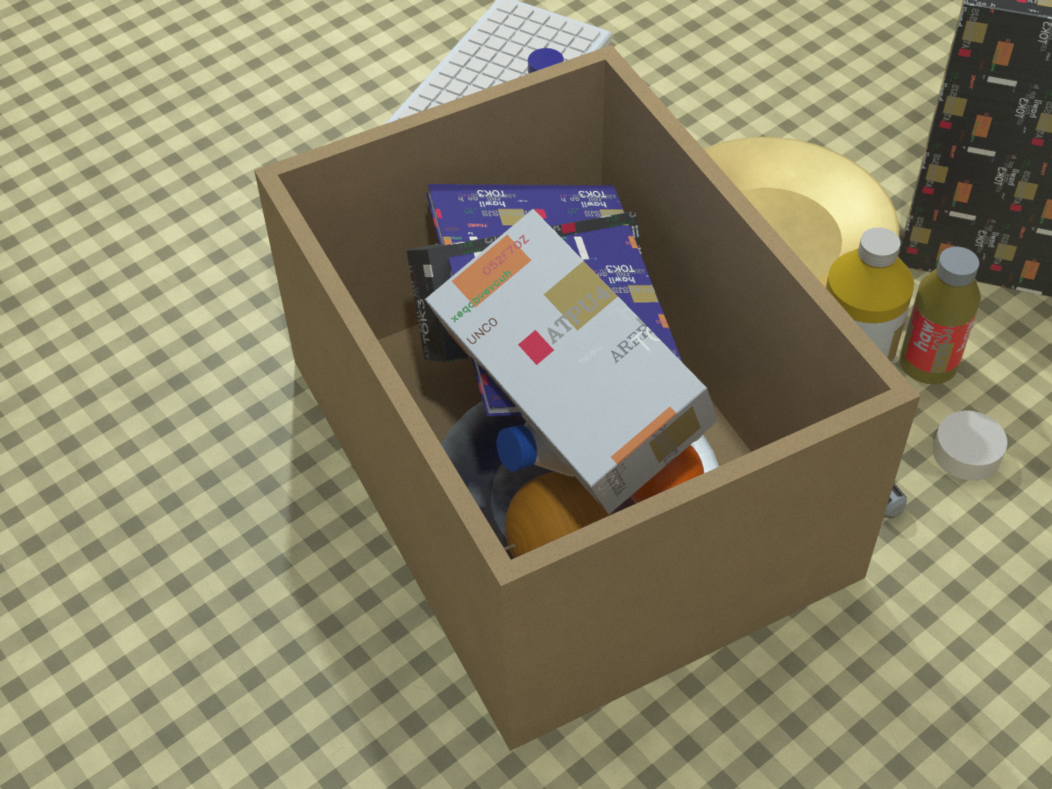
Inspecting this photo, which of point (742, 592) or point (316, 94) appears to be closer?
point (742, 592)

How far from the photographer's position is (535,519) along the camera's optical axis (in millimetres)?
1067

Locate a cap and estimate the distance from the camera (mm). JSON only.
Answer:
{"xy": [970, 445], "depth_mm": 1183}

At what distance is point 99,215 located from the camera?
1.388 m

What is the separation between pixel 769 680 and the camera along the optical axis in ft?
3.548

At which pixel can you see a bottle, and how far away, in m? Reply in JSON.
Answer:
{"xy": [941, 318], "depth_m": 1.187}

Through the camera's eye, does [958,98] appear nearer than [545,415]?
No

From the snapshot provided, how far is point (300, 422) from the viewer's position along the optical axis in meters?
1.234

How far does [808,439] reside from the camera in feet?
3.088

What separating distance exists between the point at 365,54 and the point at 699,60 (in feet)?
1.105

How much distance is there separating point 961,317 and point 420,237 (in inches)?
17.08

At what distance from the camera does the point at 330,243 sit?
46.21 inches

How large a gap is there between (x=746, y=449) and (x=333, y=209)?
37.6cm

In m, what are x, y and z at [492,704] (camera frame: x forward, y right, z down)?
(1.045, -0.023, 0.215)

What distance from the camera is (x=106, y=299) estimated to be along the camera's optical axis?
1322 mm

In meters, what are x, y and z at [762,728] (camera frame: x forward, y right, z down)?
(1.059, 0.166, 0.234)

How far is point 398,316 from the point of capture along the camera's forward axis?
4.181ft

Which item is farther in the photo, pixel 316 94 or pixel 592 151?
pixel 316 94

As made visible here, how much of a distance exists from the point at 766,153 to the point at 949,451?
1.189ft
